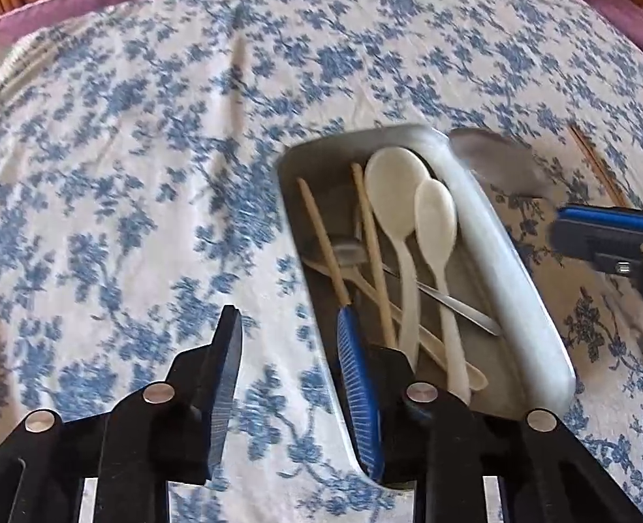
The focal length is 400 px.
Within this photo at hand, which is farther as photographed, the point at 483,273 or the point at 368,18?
the point at 368,18

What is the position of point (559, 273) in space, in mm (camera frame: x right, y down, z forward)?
(177, 13, 261)

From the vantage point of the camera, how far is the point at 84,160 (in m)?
0.310

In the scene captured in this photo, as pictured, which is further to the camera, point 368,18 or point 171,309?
point 368,18

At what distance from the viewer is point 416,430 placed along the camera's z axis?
0.078 metres

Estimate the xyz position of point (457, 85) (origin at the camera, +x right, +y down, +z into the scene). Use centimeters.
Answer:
(14.2, -17.5, 36.5)

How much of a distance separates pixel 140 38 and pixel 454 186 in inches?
16.74

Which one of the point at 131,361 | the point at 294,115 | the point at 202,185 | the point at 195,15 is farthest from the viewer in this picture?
the point at 195,15

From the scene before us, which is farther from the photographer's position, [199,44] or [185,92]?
[199,44]

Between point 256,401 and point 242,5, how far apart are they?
0.485 meters

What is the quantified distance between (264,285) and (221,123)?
0.162 metres

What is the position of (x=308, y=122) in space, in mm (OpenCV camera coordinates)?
(-10, -119, 331)

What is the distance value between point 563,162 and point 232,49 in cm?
36.3

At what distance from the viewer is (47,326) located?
233mm

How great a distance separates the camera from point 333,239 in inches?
9.64

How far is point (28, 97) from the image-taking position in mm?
364

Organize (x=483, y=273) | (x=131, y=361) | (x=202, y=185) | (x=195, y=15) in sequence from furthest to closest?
(x=195, y=15) > (x=202, y=185) > (x=483, y=273) > (x=131, y=361)

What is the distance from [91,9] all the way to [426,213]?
0.971 meters

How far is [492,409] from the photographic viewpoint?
0.704 feet

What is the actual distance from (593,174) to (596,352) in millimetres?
176

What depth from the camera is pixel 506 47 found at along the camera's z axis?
1.356 feet

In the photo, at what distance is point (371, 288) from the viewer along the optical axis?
9.26 inches

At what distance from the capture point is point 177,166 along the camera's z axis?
305 millimetres
